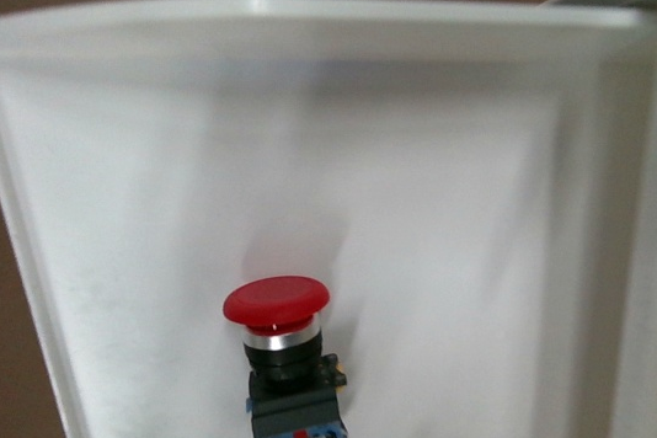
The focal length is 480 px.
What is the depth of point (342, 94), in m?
0.196
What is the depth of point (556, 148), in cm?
23.0
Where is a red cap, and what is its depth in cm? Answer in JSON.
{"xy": [277, 304], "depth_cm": 17.9}
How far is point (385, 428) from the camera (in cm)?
24.8
